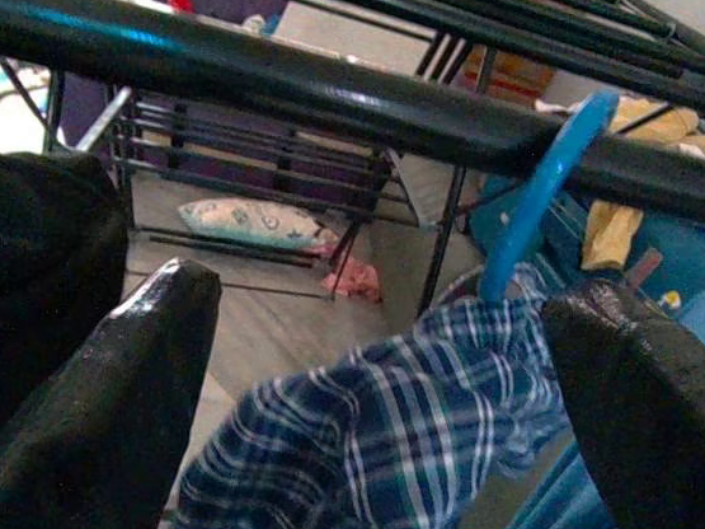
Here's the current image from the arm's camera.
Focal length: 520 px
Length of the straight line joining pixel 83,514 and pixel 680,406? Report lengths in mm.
73
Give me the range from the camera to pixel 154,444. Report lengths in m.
0.072
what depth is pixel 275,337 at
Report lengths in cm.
111.1
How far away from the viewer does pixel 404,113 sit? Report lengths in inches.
6.2
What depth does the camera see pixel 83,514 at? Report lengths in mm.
59
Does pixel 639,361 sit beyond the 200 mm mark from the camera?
Nope.
